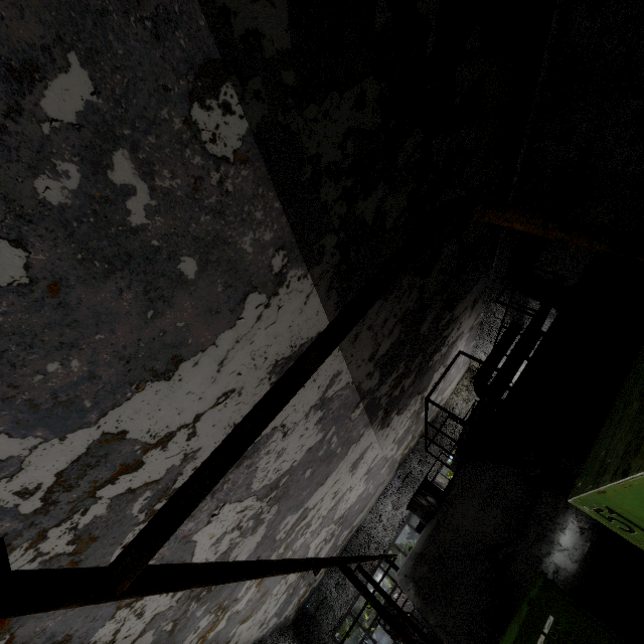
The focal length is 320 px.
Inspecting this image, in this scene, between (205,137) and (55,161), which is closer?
(55,161)

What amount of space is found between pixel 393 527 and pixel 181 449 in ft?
57.8

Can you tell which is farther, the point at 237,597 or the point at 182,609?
the point at 237,597

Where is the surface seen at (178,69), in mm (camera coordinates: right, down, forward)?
(-1241, -2182, 2787)

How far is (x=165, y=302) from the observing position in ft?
12.0

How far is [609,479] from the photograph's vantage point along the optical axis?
176 centimetres

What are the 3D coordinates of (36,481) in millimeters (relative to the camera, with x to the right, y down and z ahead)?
(-3087, 1726, 3484)

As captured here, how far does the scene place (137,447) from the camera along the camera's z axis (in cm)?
428

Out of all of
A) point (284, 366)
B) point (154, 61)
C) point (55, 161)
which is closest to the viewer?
point (55, 161)

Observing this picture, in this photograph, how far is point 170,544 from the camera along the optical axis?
5812 mm

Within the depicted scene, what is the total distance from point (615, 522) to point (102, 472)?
506cm

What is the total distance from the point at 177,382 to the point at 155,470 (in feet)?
4.96

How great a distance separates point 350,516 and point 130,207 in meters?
17.0

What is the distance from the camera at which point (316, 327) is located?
6.15 metres

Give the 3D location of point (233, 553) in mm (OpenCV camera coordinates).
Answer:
(-2169, 5715, 7934)

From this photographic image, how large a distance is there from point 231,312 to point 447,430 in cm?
1977

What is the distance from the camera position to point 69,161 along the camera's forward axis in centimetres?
254

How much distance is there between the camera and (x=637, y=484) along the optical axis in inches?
61.0

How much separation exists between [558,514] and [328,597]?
17.8 m

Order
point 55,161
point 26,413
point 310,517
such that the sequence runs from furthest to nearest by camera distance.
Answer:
1. point 310,517
2. point 26,413
3. point 55,161

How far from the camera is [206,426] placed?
5105mm

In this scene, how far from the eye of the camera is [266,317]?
16.4 feet
